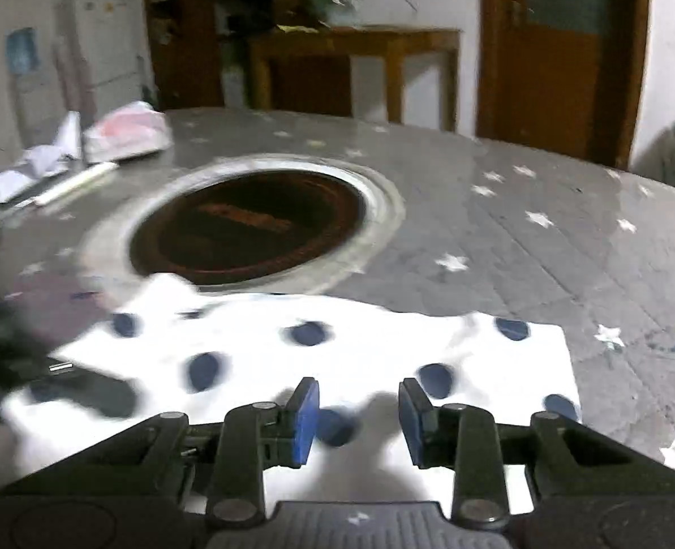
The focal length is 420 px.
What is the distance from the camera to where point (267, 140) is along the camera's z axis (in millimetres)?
598

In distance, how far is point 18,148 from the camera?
8.731 ft

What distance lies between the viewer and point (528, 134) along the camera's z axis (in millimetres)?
2156

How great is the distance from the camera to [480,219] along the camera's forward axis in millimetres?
361

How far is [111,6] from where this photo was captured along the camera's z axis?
2.51 meters

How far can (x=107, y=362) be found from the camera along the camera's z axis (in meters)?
0.18

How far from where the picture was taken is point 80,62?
254.6cm

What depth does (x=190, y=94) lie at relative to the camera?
3.47 metres

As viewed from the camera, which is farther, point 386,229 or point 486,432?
point 386,229

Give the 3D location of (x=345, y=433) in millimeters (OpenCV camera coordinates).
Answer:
(3, 59, 148)

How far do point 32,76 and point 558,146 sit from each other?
153.64 inches

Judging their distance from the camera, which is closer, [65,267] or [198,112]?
[65,267]

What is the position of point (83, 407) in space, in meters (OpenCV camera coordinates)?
(-0.110, 0.056, 0.151)

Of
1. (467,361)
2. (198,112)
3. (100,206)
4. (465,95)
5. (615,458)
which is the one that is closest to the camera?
(615,458)

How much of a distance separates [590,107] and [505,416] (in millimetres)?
2354

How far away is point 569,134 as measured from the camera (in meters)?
2.01

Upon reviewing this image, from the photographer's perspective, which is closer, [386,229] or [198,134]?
[386,229]

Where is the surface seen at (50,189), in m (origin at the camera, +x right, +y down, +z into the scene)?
(-0.418, -0.124, 0.498)

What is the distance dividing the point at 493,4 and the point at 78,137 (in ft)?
6.54

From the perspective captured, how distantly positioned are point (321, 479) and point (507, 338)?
0.12 m

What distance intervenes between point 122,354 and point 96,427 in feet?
0.14

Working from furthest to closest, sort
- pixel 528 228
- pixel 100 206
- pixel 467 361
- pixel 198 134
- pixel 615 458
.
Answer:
pixel 198 134 → pixel 100 206 → pixel 528 228 → pixel 467 361 → pixel 615 458

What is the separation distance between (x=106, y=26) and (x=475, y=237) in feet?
11.69
